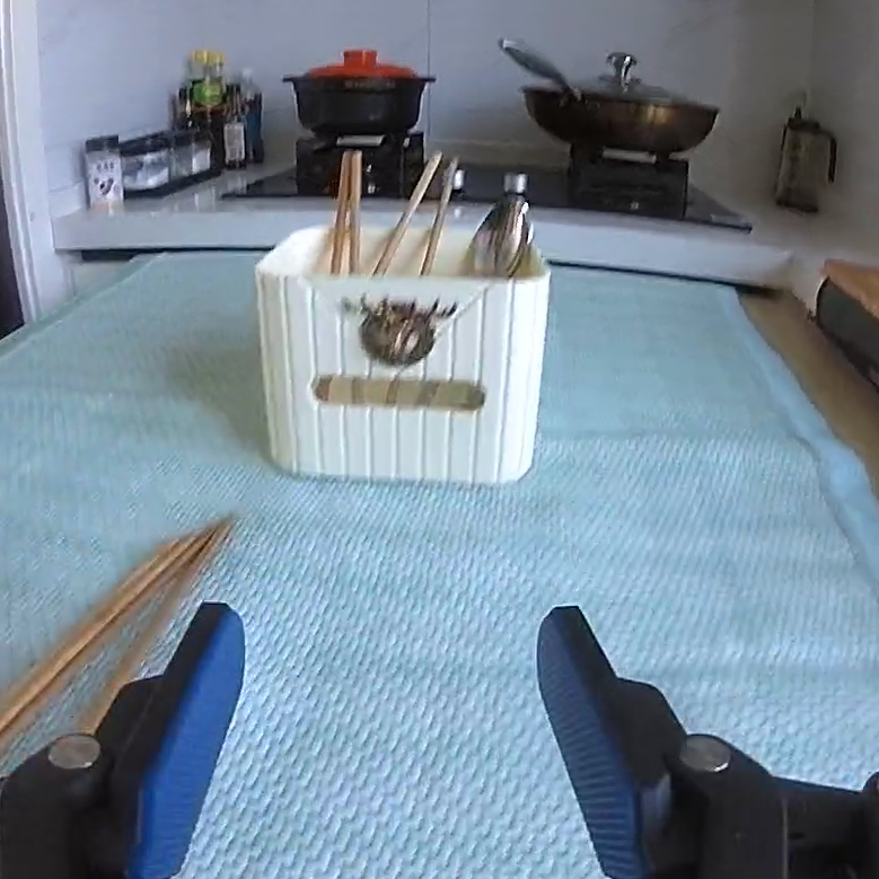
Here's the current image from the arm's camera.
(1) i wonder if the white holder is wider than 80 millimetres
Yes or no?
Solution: yes
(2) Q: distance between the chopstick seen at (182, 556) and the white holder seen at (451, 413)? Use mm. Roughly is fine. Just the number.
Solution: 166
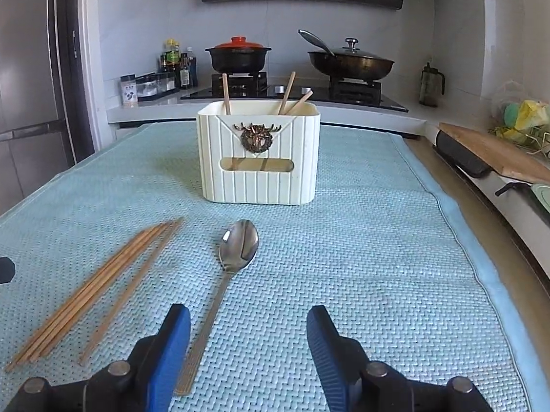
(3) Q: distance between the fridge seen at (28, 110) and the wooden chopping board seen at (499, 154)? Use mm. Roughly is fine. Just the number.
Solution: 1499
